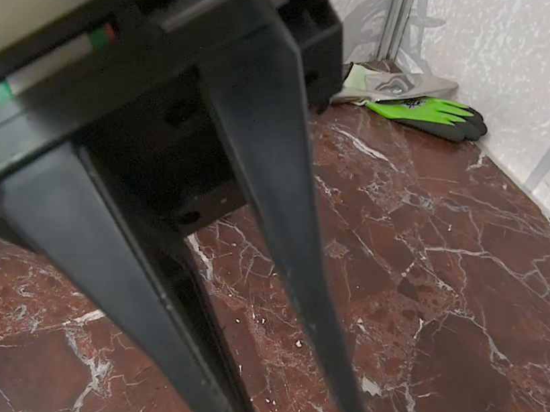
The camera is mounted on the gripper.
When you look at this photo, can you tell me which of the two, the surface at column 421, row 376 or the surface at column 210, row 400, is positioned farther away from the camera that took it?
Farther: the surface at column 421, row 376

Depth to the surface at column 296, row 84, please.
Roughly 10 centimeters.

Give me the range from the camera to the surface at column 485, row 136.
76 centimeters.

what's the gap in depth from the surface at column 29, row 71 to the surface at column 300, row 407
28 centimeters, approximately.

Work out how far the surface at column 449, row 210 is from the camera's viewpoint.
Depth: 61 centimeters.

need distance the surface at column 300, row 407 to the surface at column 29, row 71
Somewhere around 35 centimeters.

